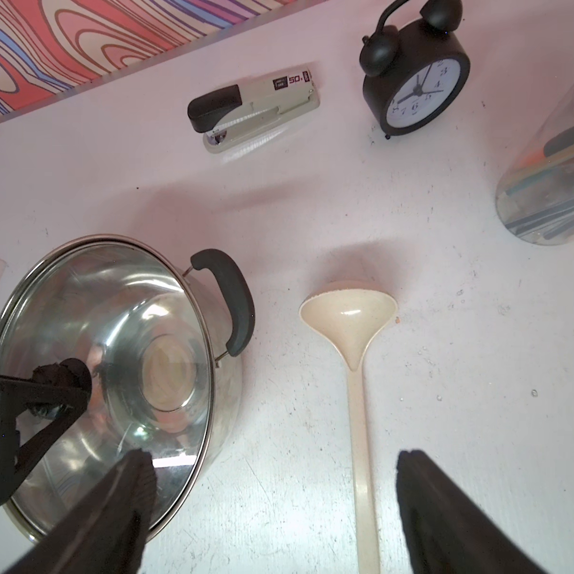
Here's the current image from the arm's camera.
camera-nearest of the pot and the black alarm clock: The black alarm clock
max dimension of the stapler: 14 cm
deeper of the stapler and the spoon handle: The stapler
